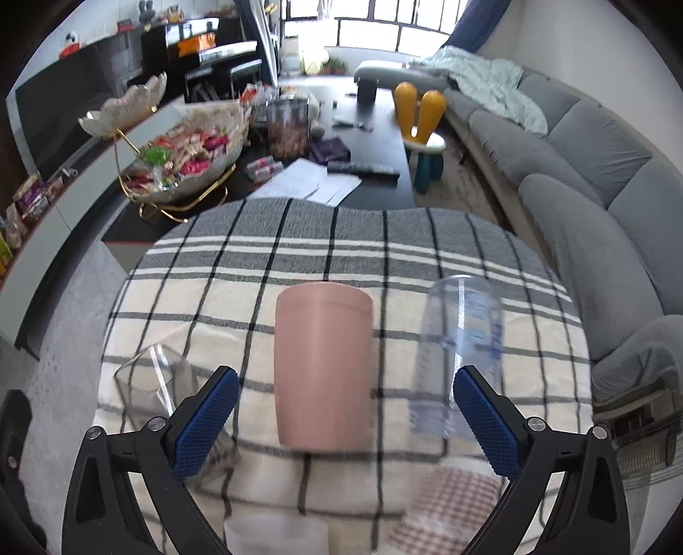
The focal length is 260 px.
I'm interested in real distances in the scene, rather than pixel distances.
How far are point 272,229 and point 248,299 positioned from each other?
98 millimetres

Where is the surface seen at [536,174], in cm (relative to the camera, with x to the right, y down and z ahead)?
(72.7, -45.3, 72.7)

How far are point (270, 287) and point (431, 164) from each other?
1.23 metres

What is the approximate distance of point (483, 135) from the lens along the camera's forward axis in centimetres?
101.6

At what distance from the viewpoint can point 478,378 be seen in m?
0.09

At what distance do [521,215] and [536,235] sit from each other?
0.457 feet

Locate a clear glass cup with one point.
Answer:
(149, 387)

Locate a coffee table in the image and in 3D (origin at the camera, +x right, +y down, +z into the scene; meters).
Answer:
(375, 145), at (0.084, -0.405, 0.638)

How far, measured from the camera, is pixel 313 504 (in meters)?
0.15

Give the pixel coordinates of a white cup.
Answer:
[277, 534]

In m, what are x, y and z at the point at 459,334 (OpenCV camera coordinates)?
(0.080, 0.028, 0.170)

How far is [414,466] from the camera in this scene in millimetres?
173

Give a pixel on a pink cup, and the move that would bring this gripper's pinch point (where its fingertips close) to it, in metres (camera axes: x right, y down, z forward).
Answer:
(322,367), offset (-0.015, 0.009, 0.028)

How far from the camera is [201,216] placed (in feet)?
1.01

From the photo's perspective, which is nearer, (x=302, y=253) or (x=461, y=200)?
(x=302, y=253)

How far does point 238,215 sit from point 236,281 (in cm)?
10.8

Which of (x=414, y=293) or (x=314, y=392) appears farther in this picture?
(x=414, y=293)

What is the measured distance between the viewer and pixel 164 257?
26.8 centimetres

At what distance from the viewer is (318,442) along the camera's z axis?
0.14 meters

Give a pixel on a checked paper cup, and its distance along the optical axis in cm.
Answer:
(452, 500), 11.9 cm

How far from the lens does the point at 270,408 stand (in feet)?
0.64

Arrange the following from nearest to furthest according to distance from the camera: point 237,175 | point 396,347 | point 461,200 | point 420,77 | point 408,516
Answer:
1. point 408,516
2. point 396,347
3. point 237,175
4. point 461,200
5. point 420,77

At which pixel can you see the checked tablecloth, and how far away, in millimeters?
(384, 256), 285 millimeters
